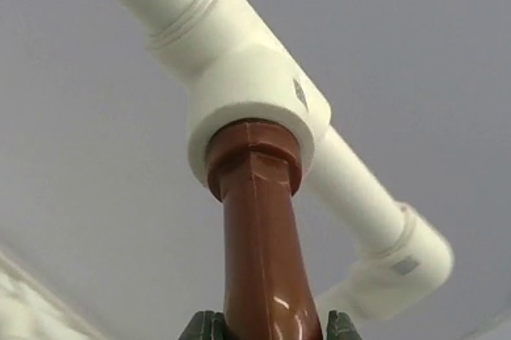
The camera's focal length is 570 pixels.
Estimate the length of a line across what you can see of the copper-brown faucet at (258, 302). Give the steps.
Real size ≈ 2.0 cm
Edges: (224, 304), (312, 299)
Apparent size = √((312 - 224)² + (304 - 299)²) = 88 px
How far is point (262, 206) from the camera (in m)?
0.15
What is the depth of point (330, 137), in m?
0.21
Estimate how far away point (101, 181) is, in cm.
55.1
